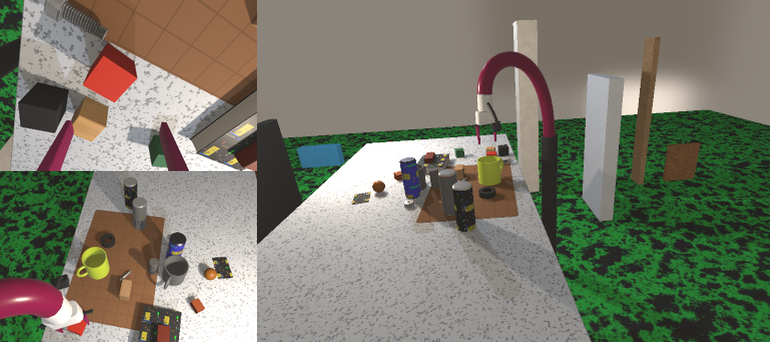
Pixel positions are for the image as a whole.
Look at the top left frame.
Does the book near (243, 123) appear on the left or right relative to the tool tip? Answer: It's right for the book near (243, 123).
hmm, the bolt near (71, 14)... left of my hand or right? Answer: The bolt near (71, 14)? left.
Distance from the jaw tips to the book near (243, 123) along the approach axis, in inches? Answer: 2.3 in in the pointing direction.
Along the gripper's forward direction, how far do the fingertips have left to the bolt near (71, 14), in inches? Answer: That'd be 2.5 in.
